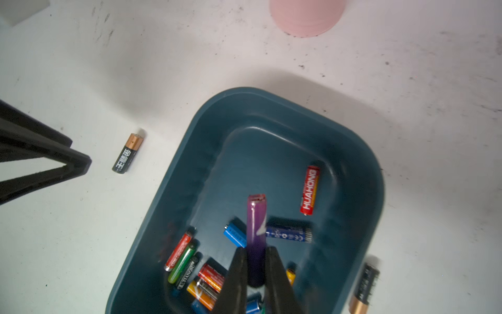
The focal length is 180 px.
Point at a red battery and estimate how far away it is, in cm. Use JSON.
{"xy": [309, 190], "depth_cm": 18.5}
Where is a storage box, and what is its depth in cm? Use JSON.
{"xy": [353, 152], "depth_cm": 14.7}
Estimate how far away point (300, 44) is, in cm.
21.4
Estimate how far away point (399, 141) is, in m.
0.192
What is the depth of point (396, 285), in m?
0.179
